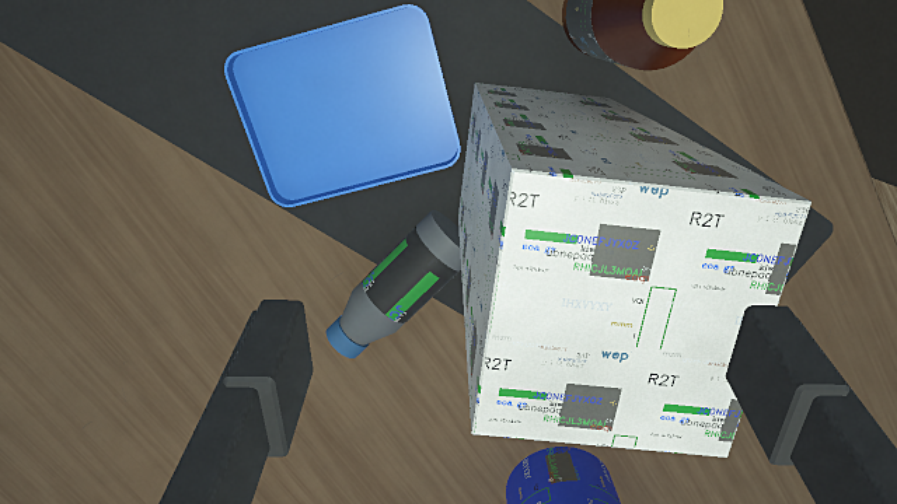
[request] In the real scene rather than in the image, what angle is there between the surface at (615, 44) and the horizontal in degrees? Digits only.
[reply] 64
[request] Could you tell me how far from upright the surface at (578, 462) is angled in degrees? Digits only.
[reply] 1
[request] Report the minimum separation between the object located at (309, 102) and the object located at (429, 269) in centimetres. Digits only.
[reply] 2.5
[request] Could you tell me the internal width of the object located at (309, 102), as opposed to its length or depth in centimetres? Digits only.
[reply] 10.2
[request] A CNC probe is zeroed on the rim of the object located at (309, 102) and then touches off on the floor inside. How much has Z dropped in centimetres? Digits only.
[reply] 1.2
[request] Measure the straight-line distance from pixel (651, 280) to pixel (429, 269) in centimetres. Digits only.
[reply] 23.3
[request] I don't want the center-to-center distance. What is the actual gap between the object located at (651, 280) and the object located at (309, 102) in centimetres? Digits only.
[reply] 0.5
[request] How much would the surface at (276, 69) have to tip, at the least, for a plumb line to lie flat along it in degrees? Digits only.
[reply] 90
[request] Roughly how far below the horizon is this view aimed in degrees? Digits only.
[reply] 69
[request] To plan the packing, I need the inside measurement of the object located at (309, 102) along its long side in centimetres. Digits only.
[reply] 13.0
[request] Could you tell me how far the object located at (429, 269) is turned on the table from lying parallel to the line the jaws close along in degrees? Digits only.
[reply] 46
